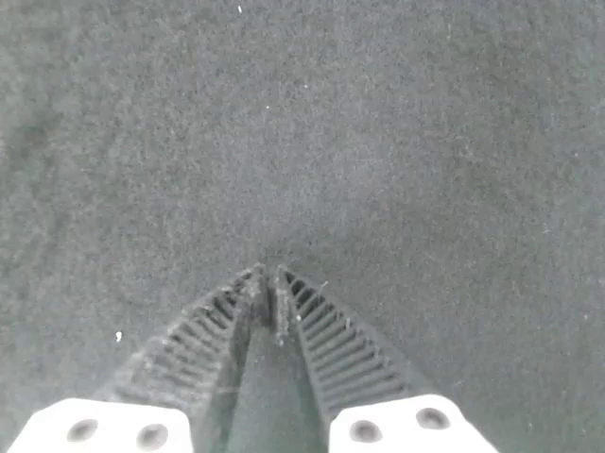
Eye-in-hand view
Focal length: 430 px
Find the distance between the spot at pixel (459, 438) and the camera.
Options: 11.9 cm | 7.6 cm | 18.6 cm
7.6 cm
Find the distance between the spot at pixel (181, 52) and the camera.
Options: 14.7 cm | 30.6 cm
14.7 cm
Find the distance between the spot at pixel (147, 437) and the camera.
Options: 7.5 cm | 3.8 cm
7.5 cm
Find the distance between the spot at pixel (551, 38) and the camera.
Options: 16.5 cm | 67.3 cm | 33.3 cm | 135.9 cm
16.5 cm
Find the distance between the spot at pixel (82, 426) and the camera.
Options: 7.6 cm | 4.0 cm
7.6 cm
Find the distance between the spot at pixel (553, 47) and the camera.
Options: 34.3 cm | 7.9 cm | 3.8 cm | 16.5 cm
16.5 cm
